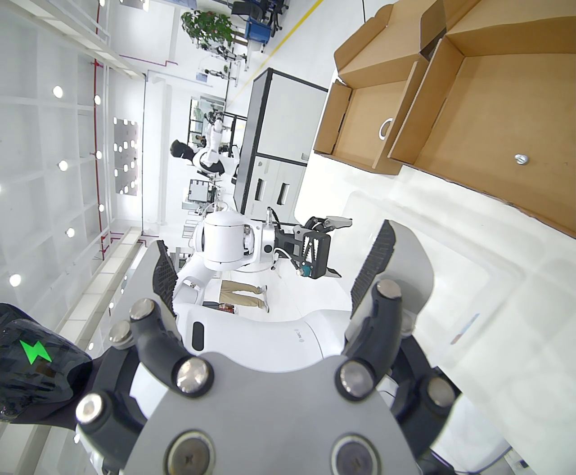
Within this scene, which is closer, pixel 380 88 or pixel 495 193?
pixel 495 193

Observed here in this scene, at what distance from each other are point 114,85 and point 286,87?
5724 millimetres

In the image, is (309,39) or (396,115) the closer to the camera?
(396,115)

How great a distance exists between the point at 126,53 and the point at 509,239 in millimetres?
6673

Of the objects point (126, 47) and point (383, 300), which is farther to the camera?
point (126, 47)

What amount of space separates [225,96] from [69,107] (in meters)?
2.987

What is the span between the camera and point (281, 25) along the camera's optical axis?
11.924 feet

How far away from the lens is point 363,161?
0.579 m

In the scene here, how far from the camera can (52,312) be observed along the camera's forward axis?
154.06 inches

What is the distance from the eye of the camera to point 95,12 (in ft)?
11.859

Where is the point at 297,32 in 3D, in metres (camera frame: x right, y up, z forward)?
(0.302, 2.890, 2.968)

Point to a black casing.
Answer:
[22, 396]

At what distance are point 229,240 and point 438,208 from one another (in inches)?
15.17

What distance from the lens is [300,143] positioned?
106.3cm

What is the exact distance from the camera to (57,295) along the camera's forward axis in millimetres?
4034

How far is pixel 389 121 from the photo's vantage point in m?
0.497

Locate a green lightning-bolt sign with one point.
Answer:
[33,352]

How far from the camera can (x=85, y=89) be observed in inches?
162.02

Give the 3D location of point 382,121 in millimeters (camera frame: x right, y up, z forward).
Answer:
(264, 273, 520)
